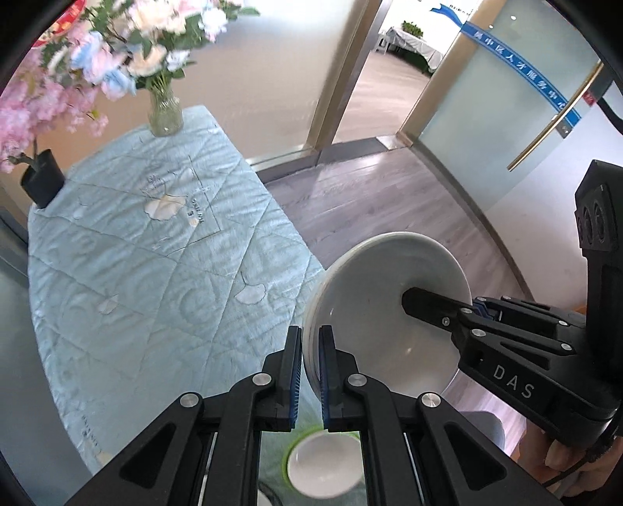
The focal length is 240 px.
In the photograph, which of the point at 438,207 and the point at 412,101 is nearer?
the point at 438,207

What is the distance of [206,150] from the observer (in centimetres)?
46.1

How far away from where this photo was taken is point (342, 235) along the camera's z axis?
107.0cm

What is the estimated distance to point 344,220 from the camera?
1.109 meters

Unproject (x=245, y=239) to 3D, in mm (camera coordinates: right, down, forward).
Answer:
(-113, -49, 400)

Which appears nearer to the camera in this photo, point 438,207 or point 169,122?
point 169,122

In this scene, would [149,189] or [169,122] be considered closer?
[149,189]

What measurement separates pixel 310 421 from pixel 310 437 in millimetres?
34

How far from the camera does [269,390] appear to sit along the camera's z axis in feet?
0.238

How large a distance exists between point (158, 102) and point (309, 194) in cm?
82.5

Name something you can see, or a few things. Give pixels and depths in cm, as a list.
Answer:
- quilt-covered worktop [156,273]: 33.7 cm
- white bowl [384,311]: 14.0 cm

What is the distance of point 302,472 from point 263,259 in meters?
0.349

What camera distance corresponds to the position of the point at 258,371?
0.324 metres

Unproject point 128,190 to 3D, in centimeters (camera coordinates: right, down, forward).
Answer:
(-38.8, -16.6, 37.6)

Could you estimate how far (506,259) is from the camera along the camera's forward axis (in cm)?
138.8

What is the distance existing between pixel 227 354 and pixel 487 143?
5.878ft

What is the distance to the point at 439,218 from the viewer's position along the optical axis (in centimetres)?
131.1

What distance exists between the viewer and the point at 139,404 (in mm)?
251
